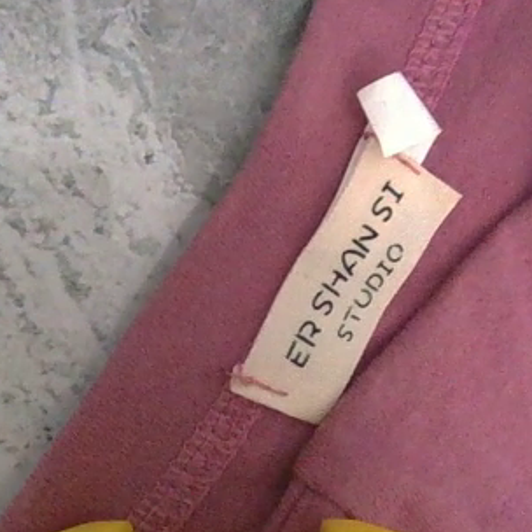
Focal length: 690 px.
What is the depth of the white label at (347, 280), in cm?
9.8
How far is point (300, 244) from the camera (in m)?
0.096
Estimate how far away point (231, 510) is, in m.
0.097
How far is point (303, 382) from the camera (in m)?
0.098
